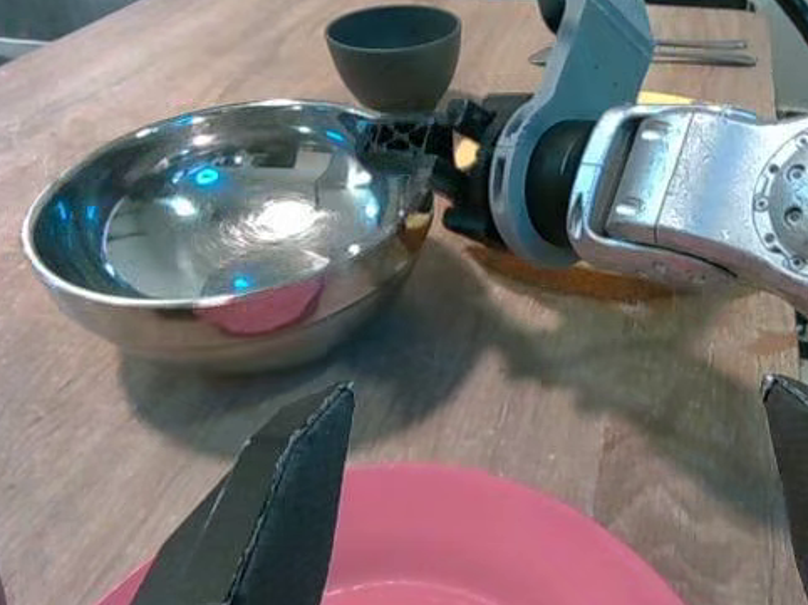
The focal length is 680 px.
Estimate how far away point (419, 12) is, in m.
0.482
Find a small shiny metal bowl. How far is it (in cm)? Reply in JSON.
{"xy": [225, 238], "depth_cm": 34.5}
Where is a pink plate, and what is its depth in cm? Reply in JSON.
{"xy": [478, 597], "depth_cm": 22.4}
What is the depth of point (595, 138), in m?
0.229
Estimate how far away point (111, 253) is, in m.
0.325
